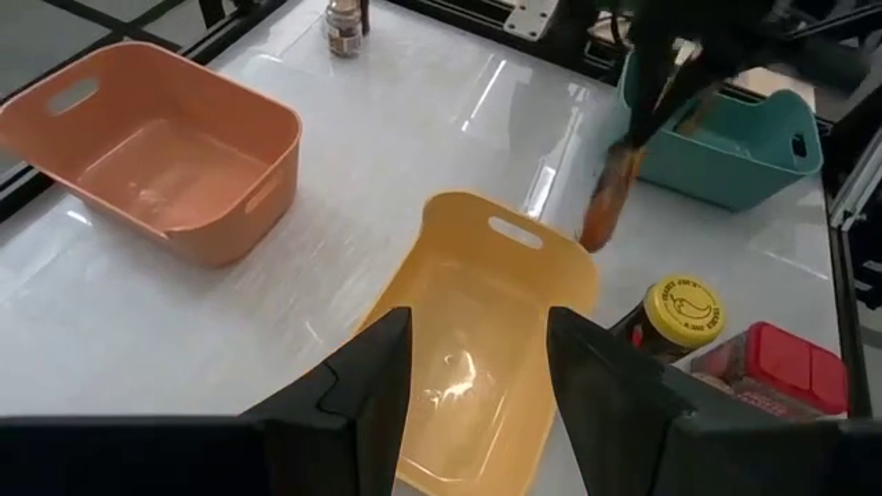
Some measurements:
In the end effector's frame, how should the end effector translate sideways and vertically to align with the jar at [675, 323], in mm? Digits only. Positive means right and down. [+137, +84]
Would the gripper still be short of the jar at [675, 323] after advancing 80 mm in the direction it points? yes
